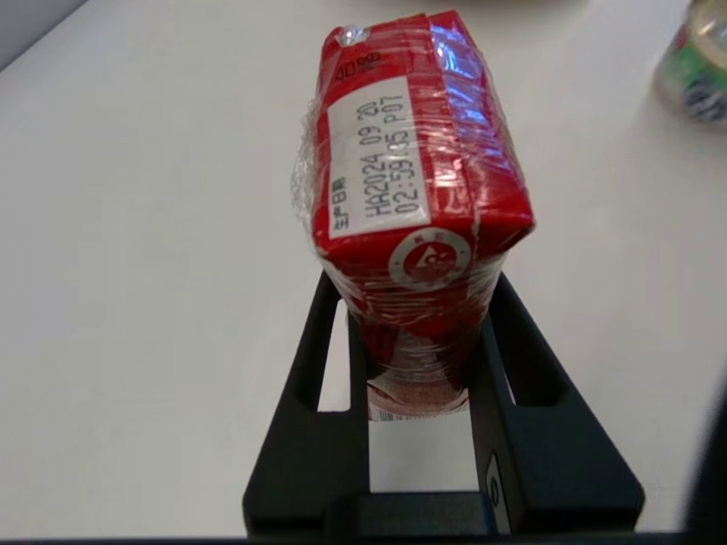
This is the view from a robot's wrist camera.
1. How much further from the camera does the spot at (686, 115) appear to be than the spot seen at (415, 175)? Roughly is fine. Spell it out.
Seven inches
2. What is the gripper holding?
a red plastic-wrapped carton
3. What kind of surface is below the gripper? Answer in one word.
table
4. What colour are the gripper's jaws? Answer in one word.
black
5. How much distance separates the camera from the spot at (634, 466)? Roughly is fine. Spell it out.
Seven inches
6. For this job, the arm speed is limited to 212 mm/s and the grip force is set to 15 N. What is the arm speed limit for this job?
212 mm/s
